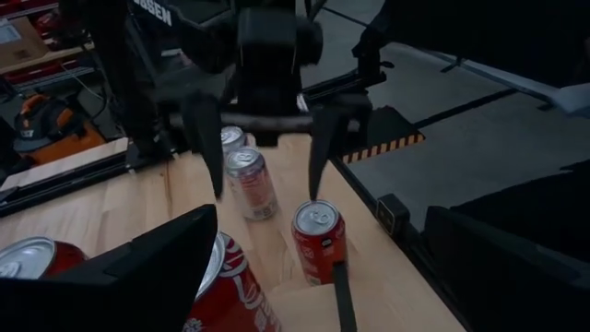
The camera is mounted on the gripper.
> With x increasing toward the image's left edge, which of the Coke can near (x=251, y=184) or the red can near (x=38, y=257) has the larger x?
the red can
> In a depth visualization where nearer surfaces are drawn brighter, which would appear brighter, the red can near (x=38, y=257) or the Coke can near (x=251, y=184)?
the red can
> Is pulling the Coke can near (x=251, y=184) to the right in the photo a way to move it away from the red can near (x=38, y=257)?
yes
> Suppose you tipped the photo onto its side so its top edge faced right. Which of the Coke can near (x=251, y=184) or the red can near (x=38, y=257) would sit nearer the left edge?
the red can
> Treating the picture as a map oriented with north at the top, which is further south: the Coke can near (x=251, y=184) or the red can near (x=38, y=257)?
the red can
